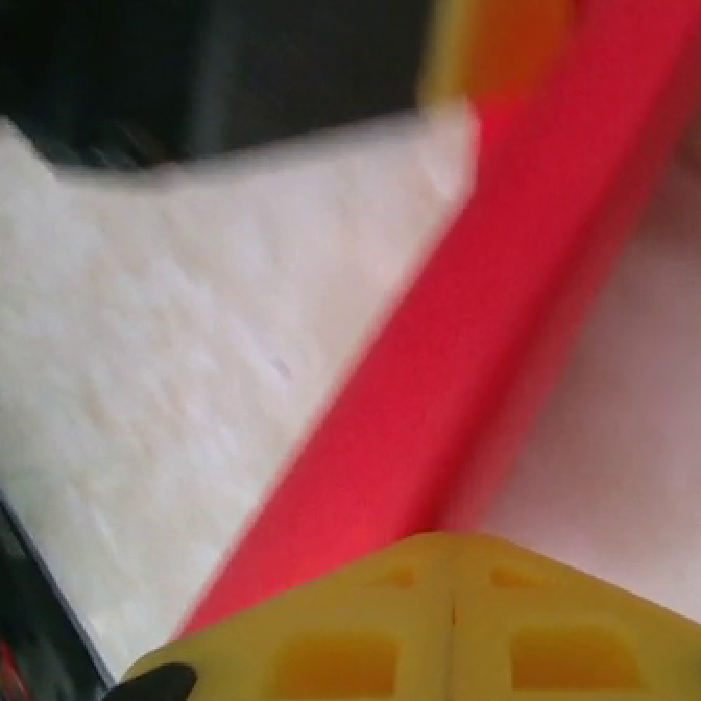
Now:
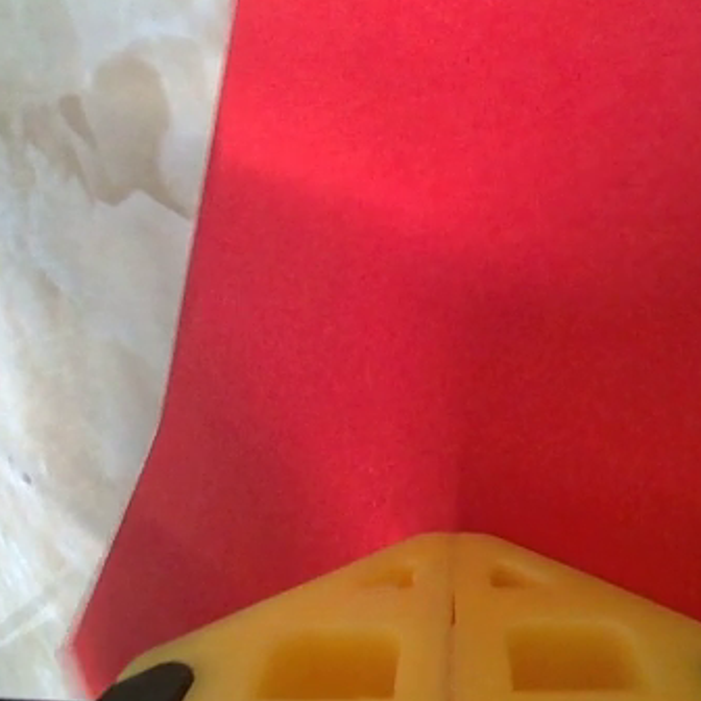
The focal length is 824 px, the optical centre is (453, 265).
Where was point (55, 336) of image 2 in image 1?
[409, 248]
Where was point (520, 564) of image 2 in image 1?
on the gripper
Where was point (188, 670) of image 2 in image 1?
on the gripper
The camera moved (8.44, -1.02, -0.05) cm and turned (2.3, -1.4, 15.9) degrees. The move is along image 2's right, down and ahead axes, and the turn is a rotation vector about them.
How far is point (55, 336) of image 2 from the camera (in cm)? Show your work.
Match in image 1: (409, 248)
Lens distortion: small
With the camera's turn undone = (409, 248) rotated by (-2.3, 1.4, -15.9) degrees = (430, 291)
Shift in x = 430 − 55 = 375 px
Pixels from centre = 430 − 453 = -23 px
Depth = (focal length × move right − pixels from centre × move ahead) / shift = (824 × 8.44 − (-23) × (-0.05)) / 375 = (6954.56 − 1.15) / 375 = 6953.41 / 375 = 18.5 cm
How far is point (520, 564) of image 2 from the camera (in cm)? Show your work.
Match in image 1: it moves with the camera, so can't triangulate
Estimated depth ≈ 8.1 cm
